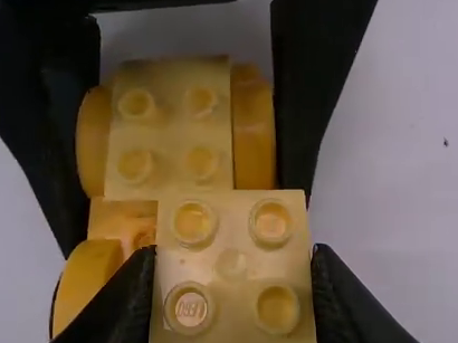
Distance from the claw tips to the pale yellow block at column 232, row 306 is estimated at 0.4 in.
